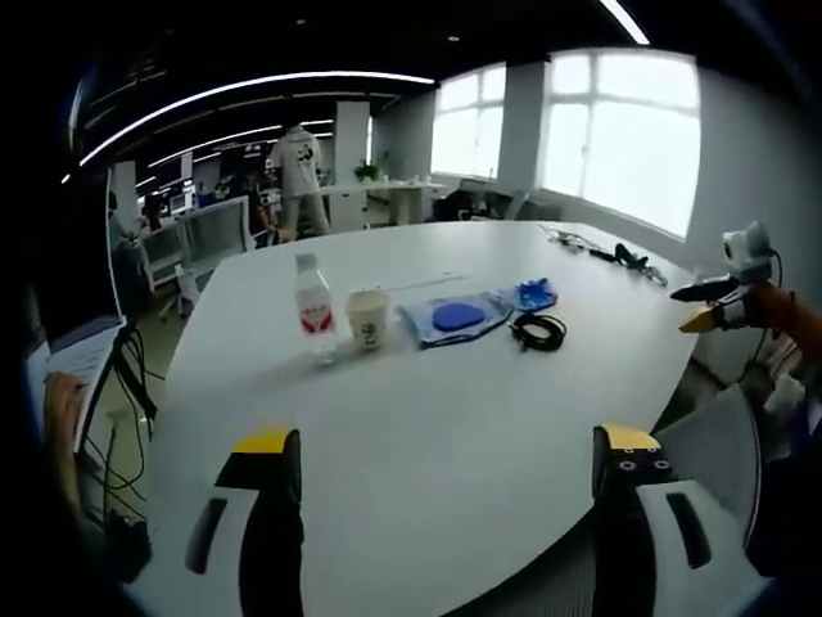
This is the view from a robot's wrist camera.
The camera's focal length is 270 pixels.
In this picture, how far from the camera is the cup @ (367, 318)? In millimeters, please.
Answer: I'd say 400 mm.
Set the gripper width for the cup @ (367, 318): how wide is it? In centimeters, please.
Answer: 5.8 cm wide.
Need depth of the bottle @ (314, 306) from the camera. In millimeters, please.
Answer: Looks like 344 mm.
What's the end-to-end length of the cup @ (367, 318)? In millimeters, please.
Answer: Roughly 97 mm at its longest.
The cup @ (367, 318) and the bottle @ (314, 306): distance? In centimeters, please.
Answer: My estimate is 8.6 cm.
